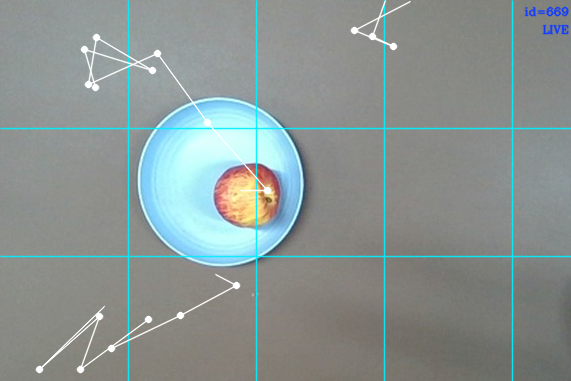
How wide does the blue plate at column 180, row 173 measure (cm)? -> roughly 20.1 cm
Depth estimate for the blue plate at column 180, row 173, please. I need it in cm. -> roughly 60.8 cm
